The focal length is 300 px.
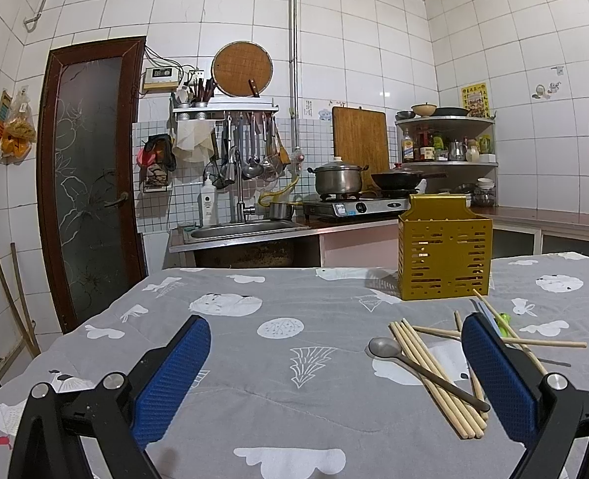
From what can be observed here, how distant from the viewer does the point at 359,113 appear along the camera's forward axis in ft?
6.221

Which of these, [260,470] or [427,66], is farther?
[427,66]

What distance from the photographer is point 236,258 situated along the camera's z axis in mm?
1228

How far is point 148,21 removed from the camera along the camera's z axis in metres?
1.315

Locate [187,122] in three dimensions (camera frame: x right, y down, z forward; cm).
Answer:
(-55.0, -57.4, 139.2)

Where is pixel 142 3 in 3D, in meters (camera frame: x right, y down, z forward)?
(-0.994, -1.401, 1.264)

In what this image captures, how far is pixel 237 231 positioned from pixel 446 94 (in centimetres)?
203.2

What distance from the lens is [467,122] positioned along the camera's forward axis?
178.2 cm

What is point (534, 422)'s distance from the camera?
0.156 ft

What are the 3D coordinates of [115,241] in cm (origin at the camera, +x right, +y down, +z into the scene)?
(-99.6, 1.9, 148.3)

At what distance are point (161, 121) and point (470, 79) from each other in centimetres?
220.0

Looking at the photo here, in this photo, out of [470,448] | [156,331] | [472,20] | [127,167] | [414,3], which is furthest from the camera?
[414,3]

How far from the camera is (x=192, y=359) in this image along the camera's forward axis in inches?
3.79

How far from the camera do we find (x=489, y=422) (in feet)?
0.570

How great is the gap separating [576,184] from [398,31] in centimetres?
179.3

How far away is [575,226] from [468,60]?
164.4 cm

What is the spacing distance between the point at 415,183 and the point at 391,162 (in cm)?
47.9

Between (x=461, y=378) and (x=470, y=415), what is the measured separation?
0.058 meters

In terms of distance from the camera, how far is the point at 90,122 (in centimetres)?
132.7

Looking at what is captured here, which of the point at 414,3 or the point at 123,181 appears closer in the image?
the point at 123,181

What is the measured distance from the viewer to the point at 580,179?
121.0cm

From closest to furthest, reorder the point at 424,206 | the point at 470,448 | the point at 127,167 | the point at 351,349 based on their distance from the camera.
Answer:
the point at 470,448 < the point at 351,349 < the point at 424,206 < the point at 127,167

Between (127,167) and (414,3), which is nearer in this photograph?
(127,167)
